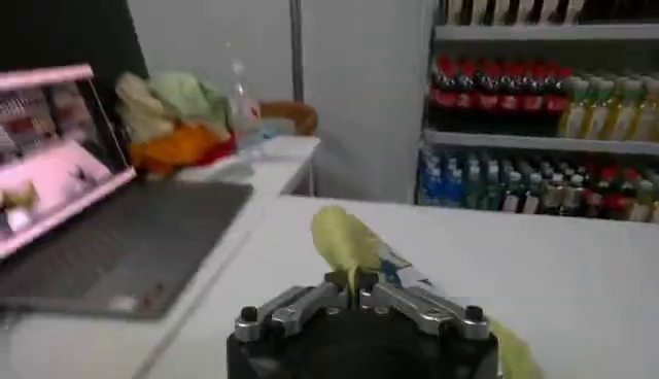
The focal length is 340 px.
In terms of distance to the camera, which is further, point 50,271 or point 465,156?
point 465,156

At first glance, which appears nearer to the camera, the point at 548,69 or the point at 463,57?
the point at 548,69

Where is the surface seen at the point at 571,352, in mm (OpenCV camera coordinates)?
(240, 158, 335)

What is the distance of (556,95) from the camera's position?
114.0cm

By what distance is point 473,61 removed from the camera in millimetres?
1294

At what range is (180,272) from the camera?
437 mm

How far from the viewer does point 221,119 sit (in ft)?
2.821

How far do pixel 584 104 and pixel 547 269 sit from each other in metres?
0.978

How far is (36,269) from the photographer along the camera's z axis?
0.439m

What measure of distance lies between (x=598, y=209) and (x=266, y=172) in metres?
1.232

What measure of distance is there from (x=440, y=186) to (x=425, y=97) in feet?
1.239

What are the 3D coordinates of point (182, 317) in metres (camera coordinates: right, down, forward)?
(-0.167, 0.140, 0.383)

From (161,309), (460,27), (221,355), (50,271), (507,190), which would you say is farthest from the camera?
(507,190)

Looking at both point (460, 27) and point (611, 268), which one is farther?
point (460, 27)

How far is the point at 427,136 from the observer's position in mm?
1167

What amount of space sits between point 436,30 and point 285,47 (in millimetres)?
966

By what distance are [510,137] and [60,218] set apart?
4.158 feet

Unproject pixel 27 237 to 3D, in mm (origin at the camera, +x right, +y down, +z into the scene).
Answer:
(-422, 61, 470)

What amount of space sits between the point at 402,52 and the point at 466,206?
0.831 meters

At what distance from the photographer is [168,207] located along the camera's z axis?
59.7 cm

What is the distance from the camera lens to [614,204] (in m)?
1.212

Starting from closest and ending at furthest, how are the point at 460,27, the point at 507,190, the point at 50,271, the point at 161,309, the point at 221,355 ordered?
the point at 221,355 → the point at 161,309 → the point at 50,271 → the point at 460,27 → the point at 507,190

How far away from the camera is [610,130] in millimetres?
1148
